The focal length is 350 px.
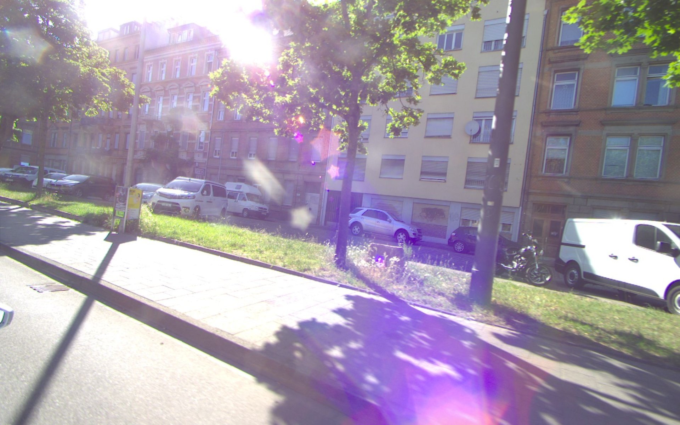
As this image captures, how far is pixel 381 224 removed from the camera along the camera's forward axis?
67.0ft

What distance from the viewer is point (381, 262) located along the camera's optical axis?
7.35 m

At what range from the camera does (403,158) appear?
2404cm

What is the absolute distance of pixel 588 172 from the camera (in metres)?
18.8

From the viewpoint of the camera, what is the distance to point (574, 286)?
993 cm

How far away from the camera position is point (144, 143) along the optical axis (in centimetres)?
3965

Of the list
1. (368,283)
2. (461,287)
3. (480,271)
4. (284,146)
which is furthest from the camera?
(284,146)

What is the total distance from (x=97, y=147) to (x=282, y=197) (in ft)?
93.7

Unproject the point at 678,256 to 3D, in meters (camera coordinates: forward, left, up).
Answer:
(7.19, -6.94, -0.68)

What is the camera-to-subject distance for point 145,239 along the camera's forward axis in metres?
9.03

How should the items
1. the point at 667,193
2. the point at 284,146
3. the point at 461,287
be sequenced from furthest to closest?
1. the point at 284,146
2. the point at 667,193
3. the point at 461,287

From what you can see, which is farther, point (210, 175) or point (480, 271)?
point (210, 175)

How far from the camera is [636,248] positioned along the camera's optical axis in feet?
26.6

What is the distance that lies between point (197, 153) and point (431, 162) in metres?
23.7

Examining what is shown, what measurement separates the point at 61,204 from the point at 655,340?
1914cm

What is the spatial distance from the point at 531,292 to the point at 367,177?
18600 mm

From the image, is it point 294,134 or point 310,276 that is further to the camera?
point 294,134

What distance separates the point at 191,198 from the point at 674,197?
2293 centimetres

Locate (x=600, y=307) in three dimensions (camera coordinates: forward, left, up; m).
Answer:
(6.78, -5.02, -1.60)

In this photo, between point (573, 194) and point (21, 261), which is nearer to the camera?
point (21, 261)

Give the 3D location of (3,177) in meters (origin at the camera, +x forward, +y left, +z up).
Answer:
(24.40, 23.57, 2.96)

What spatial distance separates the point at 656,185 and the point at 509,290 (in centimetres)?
1591

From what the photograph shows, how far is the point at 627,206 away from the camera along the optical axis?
17851 millimetres
